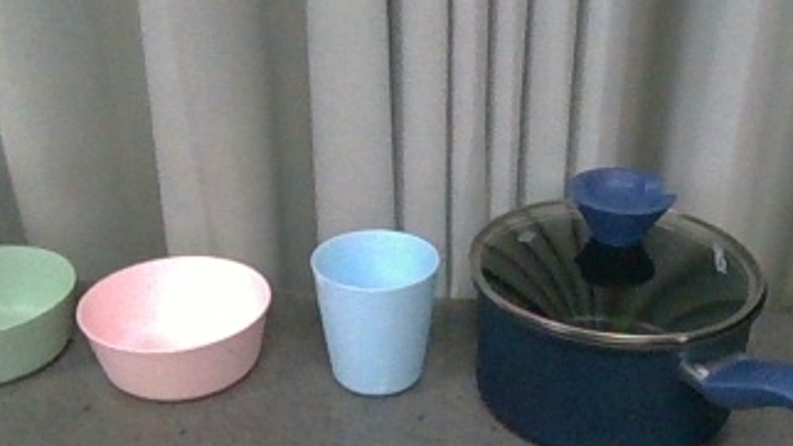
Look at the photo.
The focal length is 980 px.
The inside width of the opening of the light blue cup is 7.7 centimeters.
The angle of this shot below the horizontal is 24 degrees.
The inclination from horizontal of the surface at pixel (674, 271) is 6 degrees.
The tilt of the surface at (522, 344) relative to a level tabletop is 84 degrees.
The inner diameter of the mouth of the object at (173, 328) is 10.7 centimeters.
